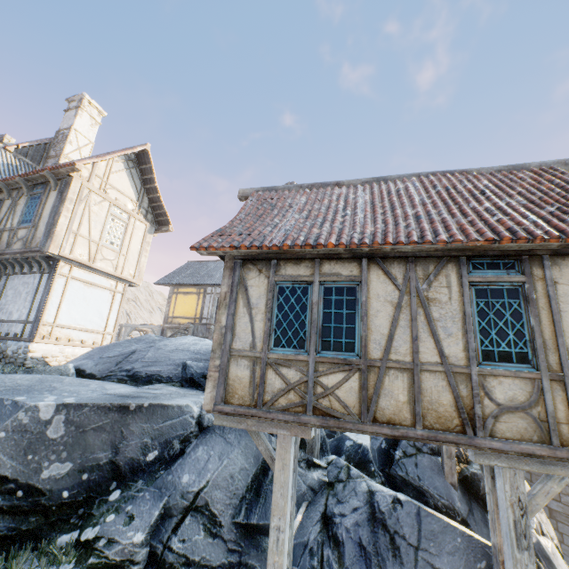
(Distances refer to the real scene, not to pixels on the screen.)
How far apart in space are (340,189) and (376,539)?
7901 millimetres

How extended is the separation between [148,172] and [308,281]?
38.5 feet

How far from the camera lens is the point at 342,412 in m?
4.55

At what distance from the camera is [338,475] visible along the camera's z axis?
23.7ft

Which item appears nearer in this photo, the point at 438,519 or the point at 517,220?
the point at 517,220

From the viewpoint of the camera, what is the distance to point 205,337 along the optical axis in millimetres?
16672

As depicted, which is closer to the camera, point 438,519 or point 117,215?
point 438,519

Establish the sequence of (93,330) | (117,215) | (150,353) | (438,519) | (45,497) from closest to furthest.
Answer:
(45,497) < (438,519) < (150,353) < (93,330) < (117,215)

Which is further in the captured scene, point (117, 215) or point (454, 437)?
point (117, 215)

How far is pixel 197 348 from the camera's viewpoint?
841 centimetres

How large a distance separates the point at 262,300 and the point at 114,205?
10.1 meters

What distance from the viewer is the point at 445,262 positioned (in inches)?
189

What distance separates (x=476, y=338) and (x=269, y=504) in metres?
5.02

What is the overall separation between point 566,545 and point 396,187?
16.4 meters

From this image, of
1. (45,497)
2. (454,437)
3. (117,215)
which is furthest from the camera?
(117,215)

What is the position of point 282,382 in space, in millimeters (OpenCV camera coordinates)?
(-38, 1698, 4918)

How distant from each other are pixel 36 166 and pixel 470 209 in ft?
65.2

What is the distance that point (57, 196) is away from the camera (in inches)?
404

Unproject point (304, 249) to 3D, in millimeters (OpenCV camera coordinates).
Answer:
(364, -640, 5184)

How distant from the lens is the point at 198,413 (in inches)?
239

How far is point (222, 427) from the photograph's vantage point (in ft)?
20.5

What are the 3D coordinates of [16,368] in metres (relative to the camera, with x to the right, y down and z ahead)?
(-8.40, 2.63, 8.91)

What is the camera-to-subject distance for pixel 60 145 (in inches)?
605
